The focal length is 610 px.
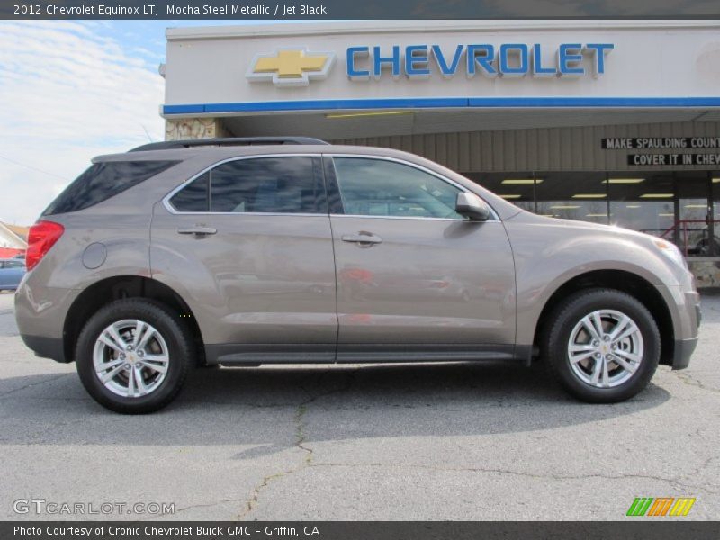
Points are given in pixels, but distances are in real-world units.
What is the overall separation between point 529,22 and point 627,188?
571cm

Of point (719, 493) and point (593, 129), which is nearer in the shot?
point (719, 493)

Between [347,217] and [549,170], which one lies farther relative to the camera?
[549,170]

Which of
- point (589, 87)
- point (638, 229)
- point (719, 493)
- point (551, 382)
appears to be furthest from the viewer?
point (638, 229)

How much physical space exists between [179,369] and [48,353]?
957 millimetres

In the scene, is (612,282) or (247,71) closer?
(612,282)

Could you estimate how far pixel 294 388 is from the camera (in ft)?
16.6

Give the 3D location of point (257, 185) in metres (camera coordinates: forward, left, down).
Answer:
(4.41, 0.74, -0.61)

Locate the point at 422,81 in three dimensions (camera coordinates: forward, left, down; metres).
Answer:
(11.66, -1.19, -3.59)

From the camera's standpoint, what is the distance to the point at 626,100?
1162 centimetres

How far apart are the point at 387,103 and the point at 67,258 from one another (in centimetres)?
834

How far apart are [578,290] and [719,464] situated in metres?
1.55

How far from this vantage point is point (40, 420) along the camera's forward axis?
420 cm

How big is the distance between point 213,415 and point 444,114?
9.64 meters

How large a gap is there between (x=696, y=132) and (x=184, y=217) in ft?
47.9

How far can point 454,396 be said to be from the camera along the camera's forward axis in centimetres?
469

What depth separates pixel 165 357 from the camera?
13.8 ft

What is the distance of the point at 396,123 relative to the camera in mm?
13438

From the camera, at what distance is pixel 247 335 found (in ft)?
13.8

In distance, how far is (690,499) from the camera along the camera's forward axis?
2797mm

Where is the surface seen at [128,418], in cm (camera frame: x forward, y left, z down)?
(419, 159, 101)

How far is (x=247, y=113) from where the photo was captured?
1176 centimetres

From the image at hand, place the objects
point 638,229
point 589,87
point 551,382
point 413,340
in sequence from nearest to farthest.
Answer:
point 413,340 → point 551,382 → point 589,87 → point 638,229
